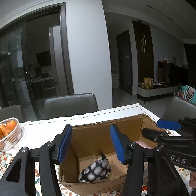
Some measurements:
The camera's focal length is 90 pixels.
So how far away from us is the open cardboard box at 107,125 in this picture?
Approximately 229 millimetres
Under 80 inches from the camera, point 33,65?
Nope
